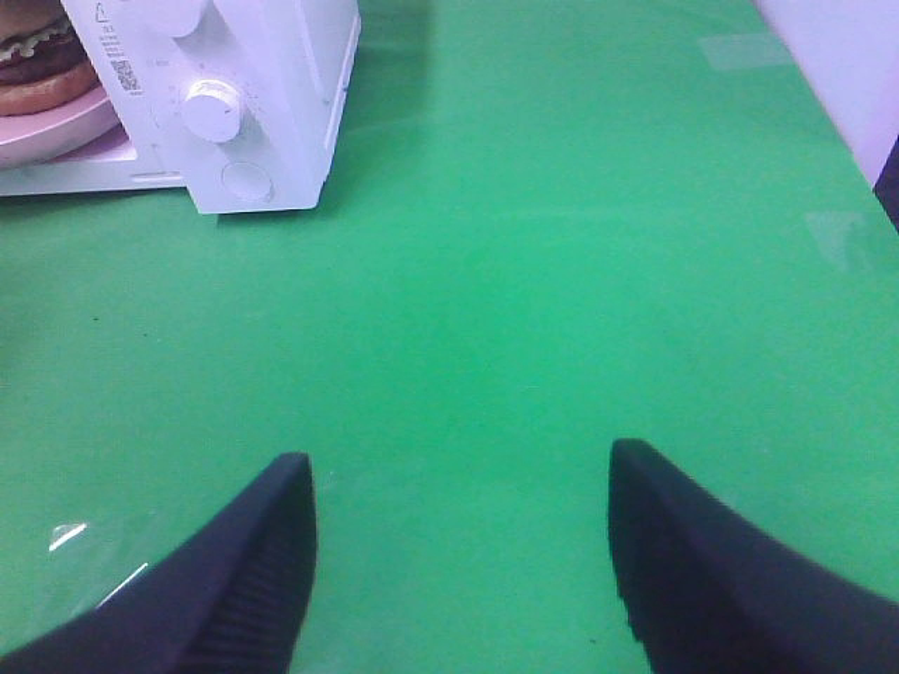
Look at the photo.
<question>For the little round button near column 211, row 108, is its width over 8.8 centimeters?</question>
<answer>Nope.</answer>
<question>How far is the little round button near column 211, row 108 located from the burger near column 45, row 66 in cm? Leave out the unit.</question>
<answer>15.0</answer>
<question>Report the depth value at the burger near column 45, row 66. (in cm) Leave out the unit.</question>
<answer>49.4</answer>
